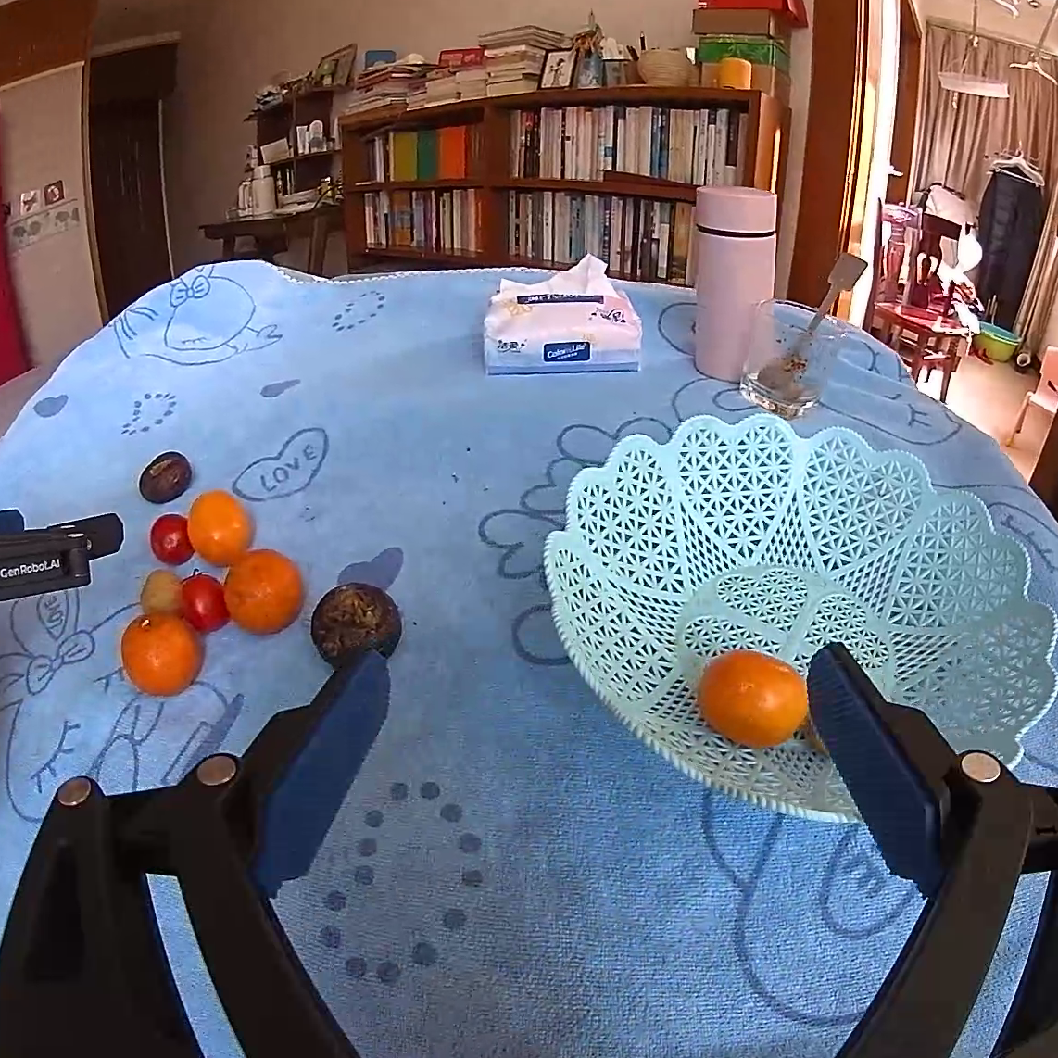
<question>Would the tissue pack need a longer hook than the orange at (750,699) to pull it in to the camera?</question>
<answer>yes</answer>
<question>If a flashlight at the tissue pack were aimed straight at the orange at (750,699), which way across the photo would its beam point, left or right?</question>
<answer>right</answer>
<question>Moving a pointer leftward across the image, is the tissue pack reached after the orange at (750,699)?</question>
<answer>yes</answer>
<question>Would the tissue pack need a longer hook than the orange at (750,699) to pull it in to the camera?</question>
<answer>yes</answer>
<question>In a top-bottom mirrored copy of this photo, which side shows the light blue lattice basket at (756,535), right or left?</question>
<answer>right</answer>
